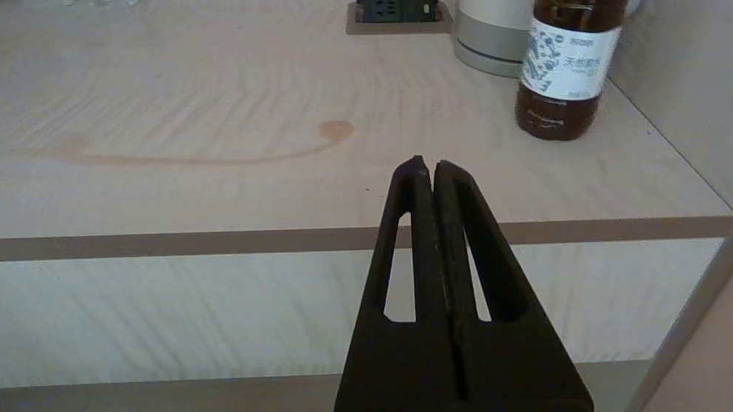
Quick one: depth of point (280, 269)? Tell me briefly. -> About 35.9 centimeters.
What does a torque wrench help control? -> How tightly a fastener is turned
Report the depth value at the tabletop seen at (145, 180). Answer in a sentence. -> The tabletop seen at (145, 180) sits about 39.8 centimeters away.
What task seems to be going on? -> It isn't clear, but the robot may be about to wipe the brown streak or pick something up.
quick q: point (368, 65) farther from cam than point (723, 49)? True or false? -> true
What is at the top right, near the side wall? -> It is a dark brown bottle with a light label.
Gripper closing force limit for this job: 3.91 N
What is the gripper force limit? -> 3.91 N
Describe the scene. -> A black two-fingered gripper points toward a pale wood-grain surface with a brown edge. A brown streak of what looks like a spill or stain runs across the left side. Toward the back right are a dark brown bottle with a light label, a pale rounded object with a grey band, and part of a dark object.
